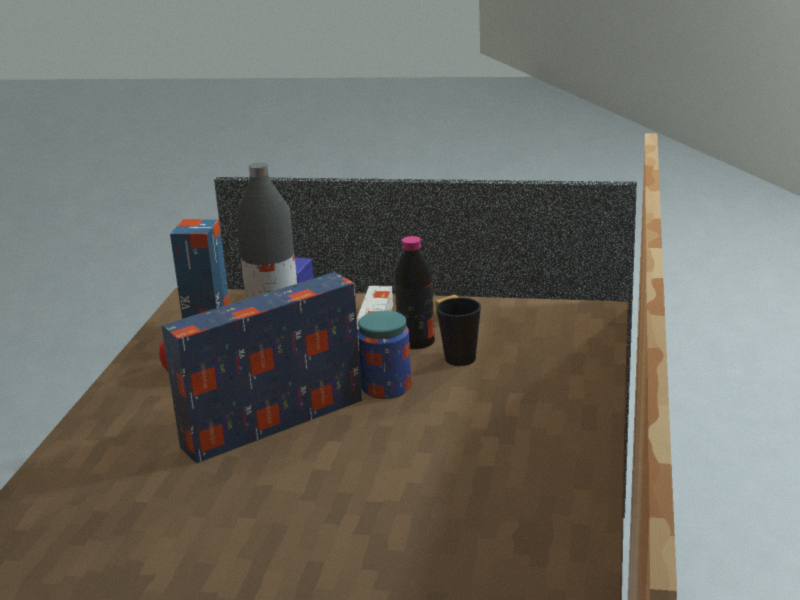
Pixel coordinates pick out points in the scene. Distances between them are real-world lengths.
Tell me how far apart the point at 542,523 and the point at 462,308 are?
499 millimetres

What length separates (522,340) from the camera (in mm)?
1942

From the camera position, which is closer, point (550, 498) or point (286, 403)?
point (550, 498)

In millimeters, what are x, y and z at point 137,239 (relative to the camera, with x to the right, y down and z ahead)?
(-980, -226, 4340)

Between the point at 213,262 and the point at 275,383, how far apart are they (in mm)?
354

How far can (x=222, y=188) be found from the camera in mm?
2444

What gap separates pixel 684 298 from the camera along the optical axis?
142.82 inches

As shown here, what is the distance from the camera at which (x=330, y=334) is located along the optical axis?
67.22 inches

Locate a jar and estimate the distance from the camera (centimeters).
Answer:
[384, 354], 174.7 centimeters

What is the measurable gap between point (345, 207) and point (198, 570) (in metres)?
1.124

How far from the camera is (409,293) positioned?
189.1cm

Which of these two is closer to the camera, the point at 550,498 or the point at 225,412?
the point at 550,498

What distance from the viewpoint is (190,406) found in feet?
5.277

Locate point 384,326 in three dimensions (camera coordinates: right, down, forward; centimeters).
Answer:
(-2.3, 4.0, 174.7)

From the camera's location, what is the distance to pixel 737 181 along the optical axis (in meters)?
4.578

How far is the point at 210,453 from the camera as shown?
1.653 metres

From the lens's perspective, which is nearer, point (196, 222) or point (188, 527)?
point (188, 527)

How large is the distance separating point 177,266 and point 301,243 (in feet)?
1.785
